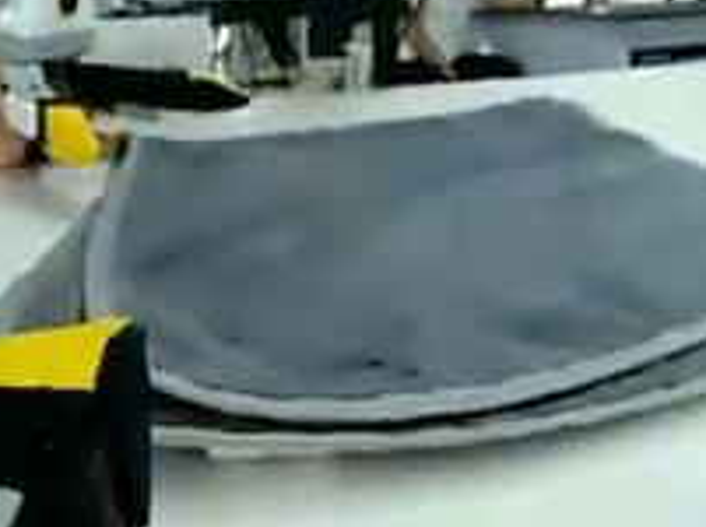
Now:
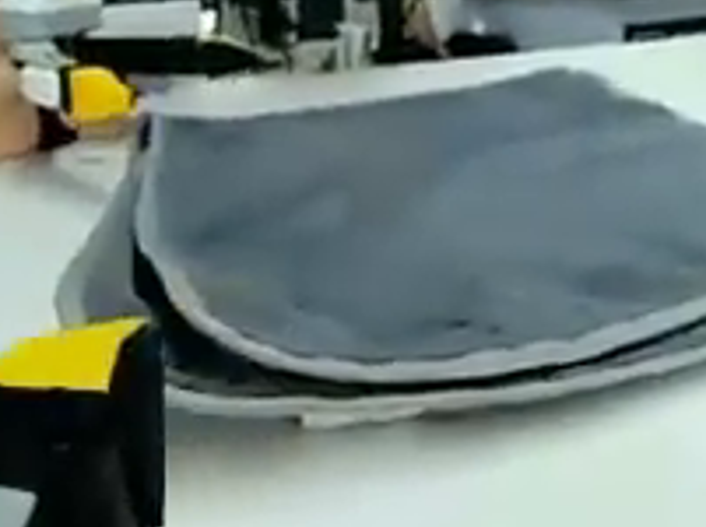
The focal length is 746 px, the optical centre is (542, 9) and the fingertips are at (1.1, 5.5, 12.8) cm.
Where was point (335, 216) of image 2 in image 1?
[283, 246]
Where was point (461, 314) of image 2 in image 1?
[378, 354]
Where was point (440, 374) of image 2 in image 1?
[348, 414]
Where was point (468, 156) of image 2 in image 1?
[435, 188]
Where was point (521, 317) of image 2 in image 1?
[442, 361]
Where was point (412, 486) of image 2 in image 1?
[326, 525]
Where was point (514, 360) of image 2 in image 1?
[426, 404]
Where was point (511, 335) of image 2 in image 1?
[427, 379]
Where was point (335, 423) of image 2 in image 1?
[243, 457]
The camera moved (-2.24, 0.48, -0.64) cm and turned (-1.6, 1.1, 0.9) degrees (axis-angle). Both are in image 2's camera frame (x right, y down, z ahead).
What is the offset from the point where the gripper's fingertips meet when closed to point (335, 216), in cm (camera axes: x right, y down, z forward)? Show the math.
In image 1: (283, 246)
Lens distortion: too large to triangulate
Depth ≈ 28.4 cm
Right of the camera ≈ -8.3 cm
Down from the camera ≈ 8.3 cm
From the fingertips = (right, down, depth) - fingertips = (-8.3, 8.3, 28.4) - (1.1, 5.5, 12.8) = (-9.4, 2.8, 15.6) cm
Would closing now pinch that exact spot? no
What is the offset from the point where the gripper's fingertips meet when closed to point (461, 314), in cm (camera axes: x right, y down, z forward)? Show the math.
In image 1: (378, 354)
Lens distortion: too large to triangulate
Depth ≈ 19.6 cm
Right of the camera ≈ -2.3 cm
Down from the camera ≈ 8.5 cm
From the fingertips = (right, down, depth) - fingertips = (-2.3, 8.5, 19.6) - (1.1, 5.5, 12.8) = (-3.4, 3.0, 6.8) cm
Would closing now pinch that exact spot? no
